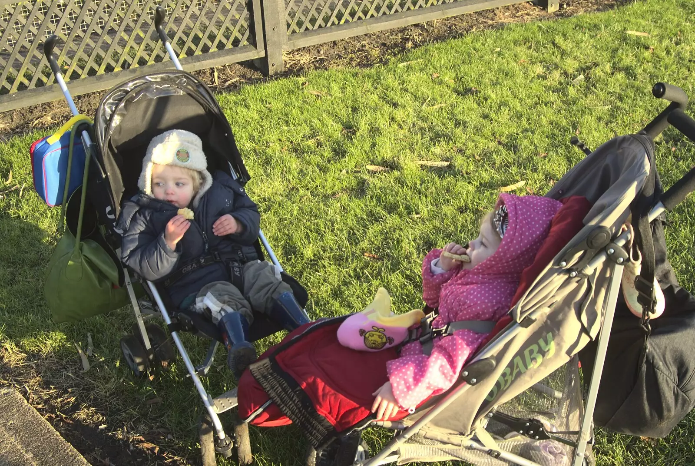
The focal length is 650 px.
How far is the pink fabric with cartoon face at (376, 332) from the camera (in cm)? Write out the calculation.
Edge pixels: (340, 324), (399, 343)
Physical size ≈ 25.9 cm
Size in pixels = √((399 - 340)² + (343 - 324)²) = 62 px
Distance = focal length · physical size / size in pixels = 650 · 25.9 / 62 = 271.5 cm
